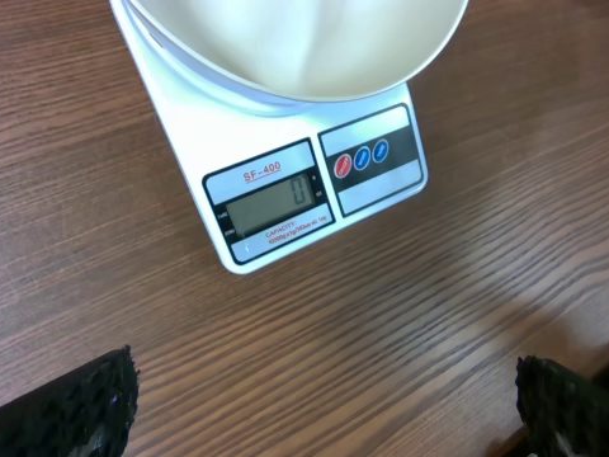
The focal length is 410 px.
* **the display at [283, 198] left-right offset:** left: 3 centimeters
* **the scale at [294, 169] distance (gripper tips):** 16 centimeters
* **axial distance tip to the display at [283, 198]:** 16 centimeters
